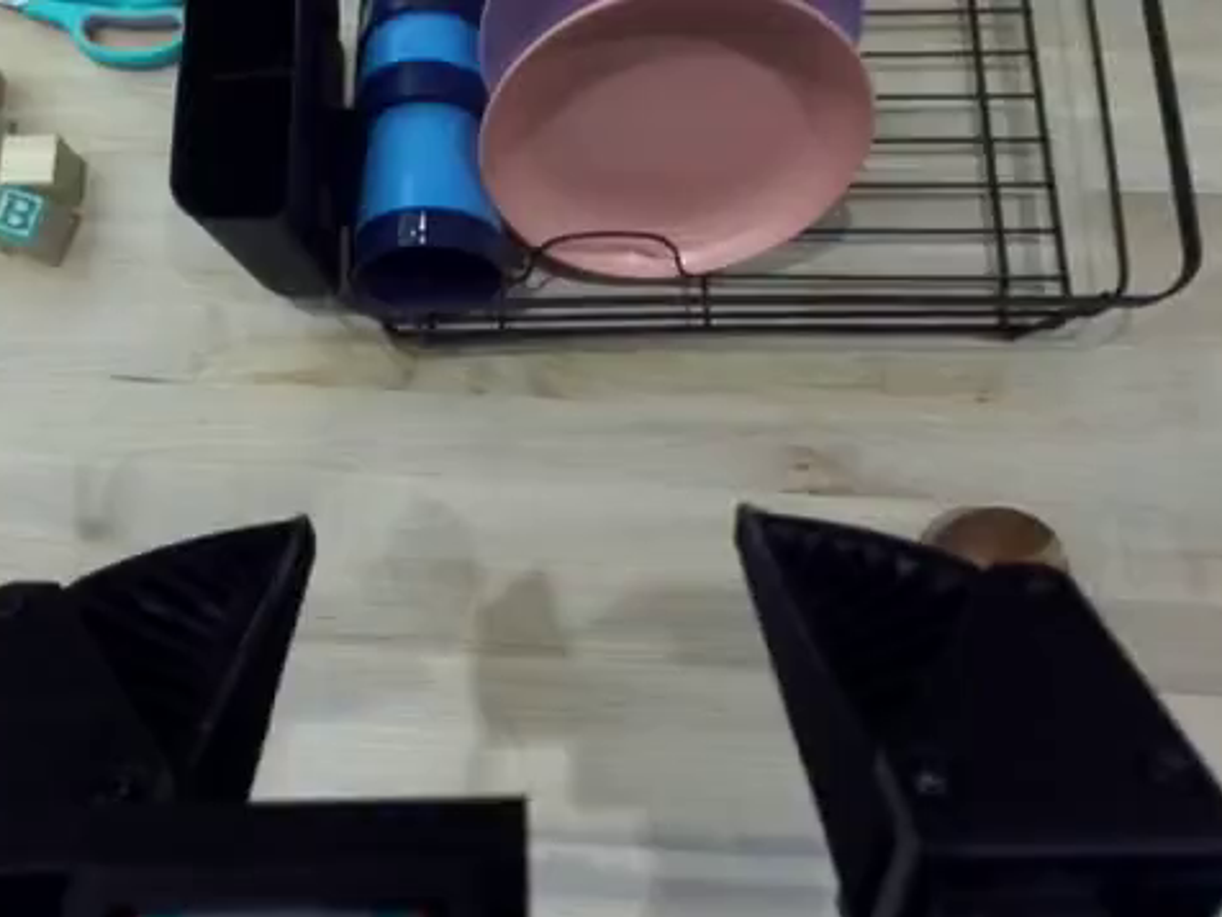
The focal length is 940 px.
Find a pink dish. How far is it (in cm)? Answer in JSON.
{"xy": [681, 111], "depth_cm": 42.7}
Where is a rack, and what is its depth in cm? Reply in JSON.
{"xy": [971, 245], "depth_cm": 52.4}
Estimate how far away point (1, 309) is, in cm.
53.0
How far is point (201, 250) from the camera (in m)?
0.535
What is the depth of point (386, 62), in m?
0.458
